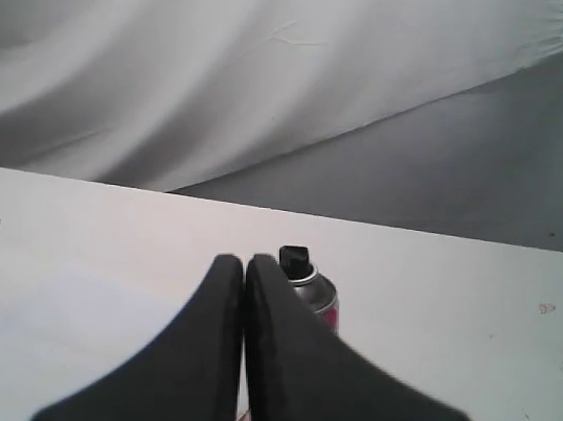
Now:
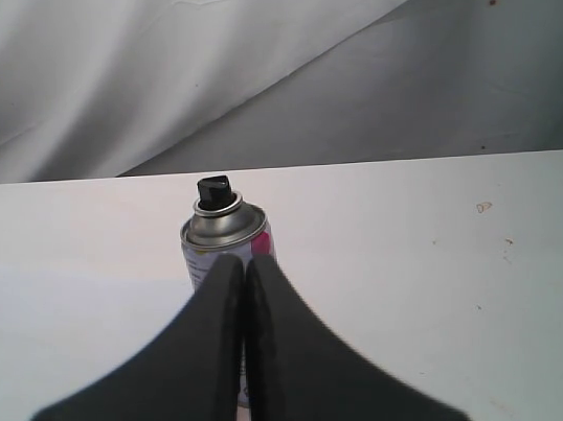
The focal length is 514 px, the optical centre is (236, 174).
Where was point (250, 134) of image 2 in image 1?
[315, 174]
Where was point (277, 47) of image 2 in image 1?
[359, 98]
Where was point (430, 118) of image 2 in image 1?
[502, 195]
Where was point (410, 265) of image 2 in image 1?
[464, 357]
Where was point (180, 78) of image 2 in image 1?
[258, 110]
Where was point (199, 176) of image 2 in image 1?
[262, 211]
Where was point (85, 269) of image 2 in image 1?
[145, 284]
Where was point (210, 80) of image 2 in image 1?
[287, 117]
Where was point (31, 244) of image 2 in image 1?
[98, 248]
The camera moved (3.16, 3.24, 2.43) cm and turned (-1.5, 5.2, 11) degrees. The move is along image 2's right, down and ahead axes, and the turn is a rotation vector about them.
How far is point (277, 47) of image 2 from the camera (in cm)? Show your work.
Match in image 1: (359, 98)
Lens distortion: small
Without the rotation = (359, 98) rotated by (1.5, -5.2, -11) degrees = (294, 68)
Shift in y = 68 - 47 = 21 px
Pixels from centre = 68 - 174 = -106 px
Depth = (focal length * move down - pixels from centre * move ahead) / shift = (514 * 3.24 - (-106) * 2.43) / 21 = (1665.36 - (-257.58)) / 21 = 1922.94 / 21 = 91.6 cm
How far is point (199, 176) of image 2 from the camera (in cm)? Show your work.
Match in image 1: (262, 211)
Lens distortion: small
Without the rotation = (262, 211) rotated by (1.5, -5.2, -11) degrees = (221, 196)
Shift in x = 221 - 199 = 22 px
Pixels from centre = 221 - 236 = -15 px
Depth = (focal length * move right - pixels from centre * move ahead) / shift = (514 * 3.16 - (-15) * 2.43) / 22 = (1624.24 - (-36.45)) / 22 = 1660.69 / 22 = 75.5 cm
